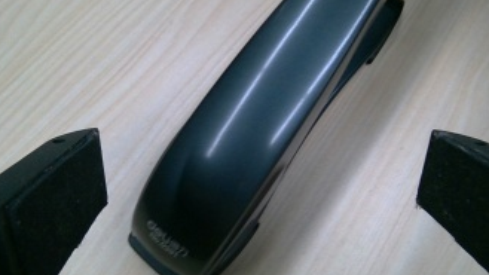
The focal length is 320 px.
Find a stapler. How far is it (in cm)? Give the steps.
Position in the image: (214, 180)
Opposite edges: (222, 75), (307, 133)
Size in the image = √((307 - 222)² + (133 - 75)²) = 103 px
Physical size ≈ 3.9 cm
Depth = focal length · physical size / size in the image = 320 · 3.9 / 103 = 12.1 cm
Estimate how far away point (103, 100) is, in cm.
20.2
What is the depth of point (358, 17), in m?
0.121
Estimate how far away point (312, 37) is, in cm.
12.0
